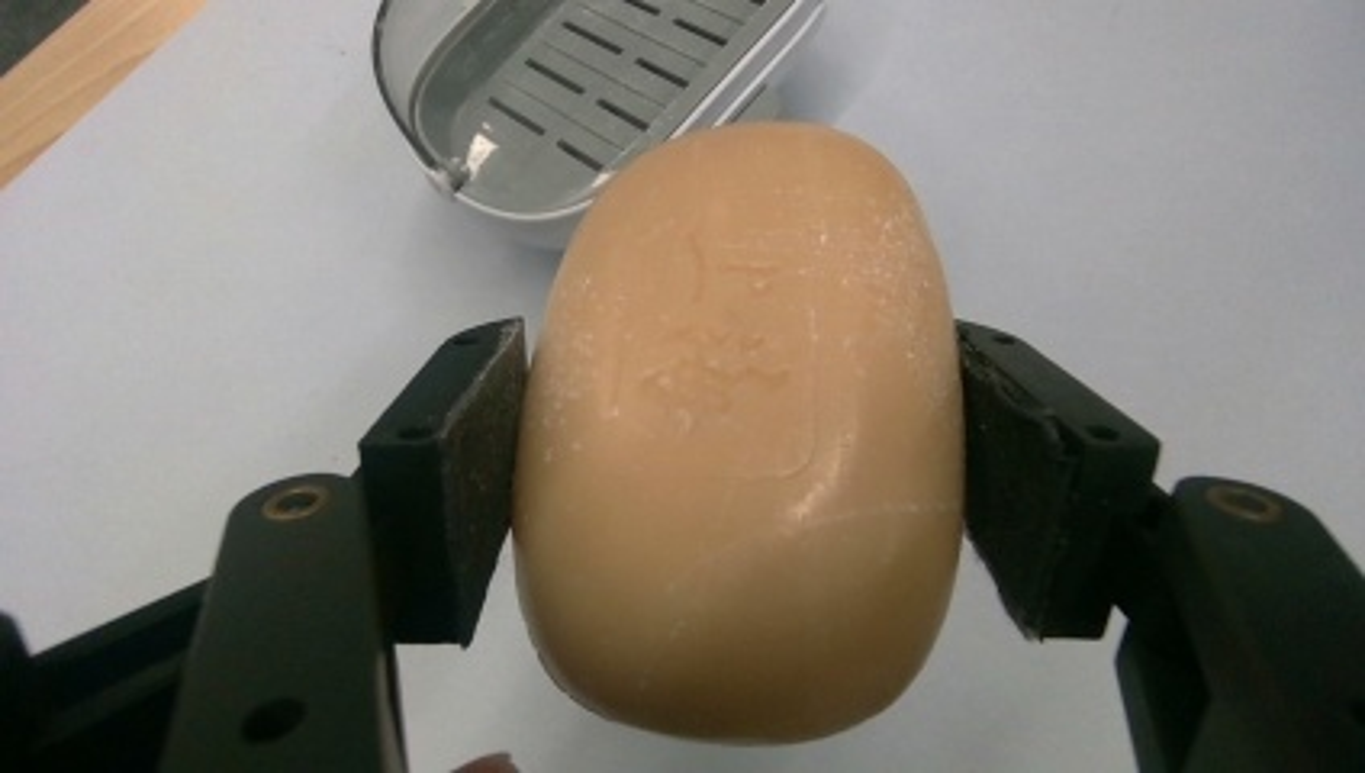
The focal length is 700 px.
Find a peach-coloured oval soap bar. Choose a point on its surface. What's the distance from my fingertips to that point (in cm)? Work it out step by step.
Where the fingertips would meet: at (713, 356), depth ≈ 10.8 cm
Peach-coloured oval soap bar: at (735, 523), depth ≈ 7.3 cm
Ahead = object depth - fingertip depth = 7.3 - 10.8 = -3.5 cm
Right of the fingertips ≈ 0.1 cm
Down from the fingertips ≈ 1.9 cm
Straight-line distance = √(ahead² + right² + down²) = √((-3.5)² + 0.1² + 1.9²) = 4.0 cm
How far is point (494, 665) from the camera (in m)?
0.199
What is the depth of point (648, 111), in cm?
18.7
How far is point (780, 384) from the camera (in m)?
0.078
